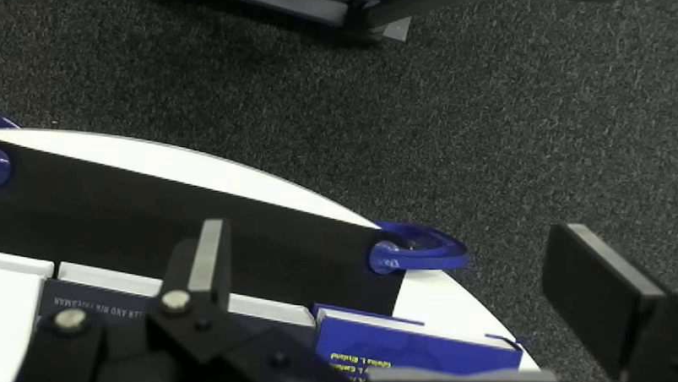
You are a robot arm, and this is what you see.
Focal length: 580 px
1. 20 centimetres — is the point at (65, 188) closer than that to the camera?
No.
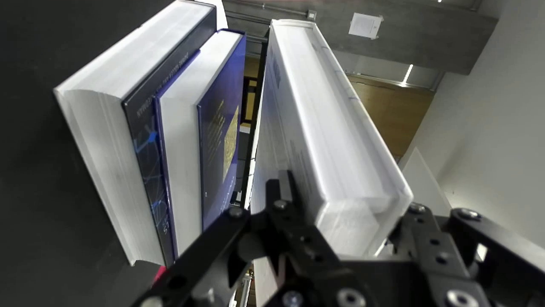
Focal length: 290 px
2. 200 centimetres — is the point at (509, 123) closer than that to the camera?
No.
